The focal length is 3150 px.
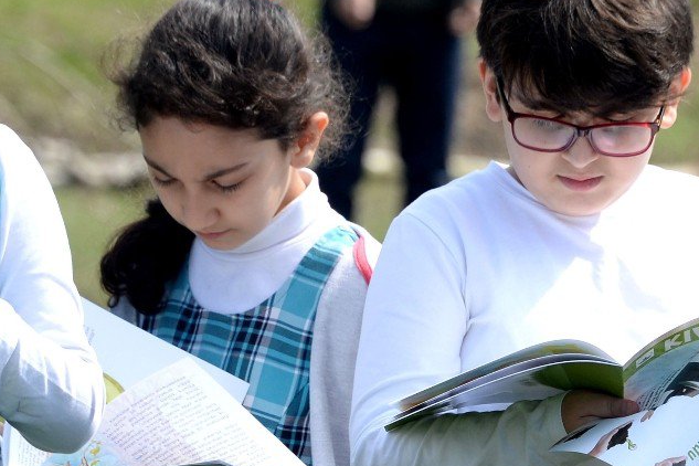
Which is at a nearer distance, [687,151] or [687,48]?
[687,48]

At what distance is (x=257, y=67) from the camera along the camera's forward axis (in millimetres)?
4680

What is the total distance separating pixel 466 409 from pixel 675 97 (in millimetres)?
516

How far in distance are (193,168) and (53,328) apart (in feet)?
1.52

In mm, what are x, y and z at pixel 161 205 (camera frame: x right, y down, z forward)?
(-294, -42, 4924)

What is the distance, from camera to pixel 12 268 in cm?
416

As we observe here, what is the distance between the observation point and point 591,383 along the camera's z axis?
3617 mm

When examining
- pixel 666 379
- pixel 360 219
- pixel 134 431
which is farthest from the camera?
pixel 360 219

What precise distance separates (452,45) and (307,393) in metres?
5.41

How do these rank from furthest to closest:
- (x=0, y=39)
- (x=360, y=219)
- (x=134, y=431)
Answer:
(x=0, y=39)
(x=360, y=219)
(x=134, y=431)

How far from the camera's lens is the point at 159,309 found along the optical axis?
4781 mm

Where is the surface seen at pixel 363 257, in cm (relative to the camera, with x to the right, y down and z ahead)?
(2, 4, 461)

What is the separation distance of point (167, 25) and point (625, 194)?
0.94 meters

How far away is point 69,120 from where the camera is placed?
1332 centimetres

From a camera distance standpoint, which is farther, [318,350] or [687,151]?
[687,151]

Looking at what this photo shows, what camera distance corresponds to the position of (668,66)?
3.91m

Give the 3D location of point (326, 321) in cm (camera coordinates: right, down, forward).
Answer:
(-3, 13, 452)

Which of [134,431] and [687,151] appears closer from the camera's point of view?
[134,431]

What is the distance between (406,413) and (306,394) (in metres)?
0.89

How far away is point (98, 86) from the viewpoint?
1403cm

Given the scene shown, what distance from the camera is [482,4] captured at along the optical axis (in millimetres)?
4168

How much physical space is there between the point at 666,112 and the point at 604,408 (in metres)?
0.52

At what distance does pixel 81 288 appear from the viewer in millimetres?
9973
